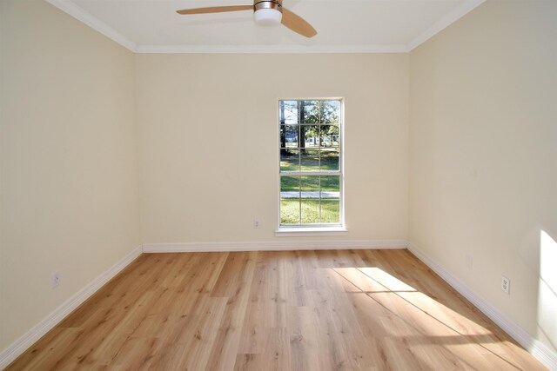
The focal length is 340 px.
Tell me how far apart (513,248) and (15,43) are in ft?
12.4

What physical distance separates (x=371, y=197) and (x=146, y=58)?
133 inches

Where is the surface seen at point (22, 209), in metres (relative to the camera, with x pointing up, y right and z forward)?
(-0.17, -1.79, 2.34)

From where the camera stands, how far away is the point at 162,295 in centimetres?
313

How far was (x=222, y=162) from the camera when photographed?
171 inches

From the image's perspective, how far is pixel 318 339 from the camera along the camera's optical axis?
2393 millimetres

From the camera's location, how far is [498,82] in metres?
2.56

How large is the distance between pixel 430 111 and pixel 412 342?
8.17 ft

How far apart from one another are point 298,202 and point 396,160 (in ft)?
4.59

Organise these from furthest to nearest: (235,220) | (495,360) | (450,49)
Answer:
(235,220), (450,49), (495,360)

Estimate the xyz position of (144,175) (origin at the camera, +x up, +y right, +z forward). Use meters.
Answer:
(0.13, -1.73, 4.33)

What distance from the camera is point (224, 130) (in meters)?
4.31

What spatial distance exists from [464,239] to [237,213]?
262cm

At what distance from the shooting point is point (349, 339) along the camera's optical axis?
2.39 meters

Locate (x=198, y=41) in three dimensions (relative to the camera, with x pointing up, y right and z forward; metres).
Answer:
(1.71, -0.95, 3.98)

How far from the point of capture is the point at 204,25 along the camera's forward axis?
11.4 ft

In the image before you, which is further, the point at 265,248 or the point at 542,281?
the point at 265,248

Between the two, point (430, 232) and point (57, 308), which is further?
point (430, 232)

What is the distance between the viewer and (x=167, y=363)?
2.14m

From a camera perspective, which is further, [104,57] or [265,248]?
[265,248]

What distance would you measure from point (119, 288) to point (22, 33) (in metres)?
2.31

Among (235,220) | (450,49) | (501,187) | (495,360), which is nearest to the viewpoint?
(495,360)

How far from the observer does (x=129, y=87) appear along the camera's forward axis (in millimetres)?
4078
